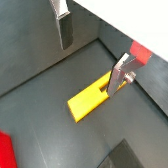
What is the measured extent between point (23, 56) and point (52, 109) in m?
0.12

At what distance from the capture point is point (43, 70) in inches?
10.73

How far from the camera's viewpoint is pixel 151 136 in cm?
21.7

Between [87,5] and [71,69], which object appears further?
[71,69]

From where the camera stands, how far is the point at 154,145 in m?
0.21

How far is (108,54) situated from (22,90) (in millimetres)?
247

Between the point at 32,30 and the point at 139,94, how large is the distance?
28.7 centimetres

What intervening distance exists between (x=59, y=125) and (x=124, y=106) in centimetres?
15.3

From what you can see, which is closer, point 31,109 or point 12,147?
point 12,147

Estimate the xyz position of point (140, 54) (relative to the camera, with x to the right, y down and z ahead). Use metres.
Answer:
(0.049, -0.019, 0.084)

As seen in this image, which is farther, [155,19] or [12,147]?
[12,147]

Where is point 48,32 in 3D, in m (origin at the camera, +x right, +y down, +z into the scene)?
(-0.083, -0.097, 0.256)

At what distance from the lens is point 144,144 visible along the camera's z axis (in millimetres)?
210

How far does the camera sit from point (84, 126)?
0.718 feet

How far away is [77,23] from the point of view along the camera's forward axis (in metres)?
0.29

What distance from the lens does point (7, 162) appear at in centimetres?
16.0

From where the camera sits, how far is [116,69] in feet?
0.36

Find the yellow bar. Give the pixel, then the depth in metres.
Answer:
(94, 99), 0.230 metres
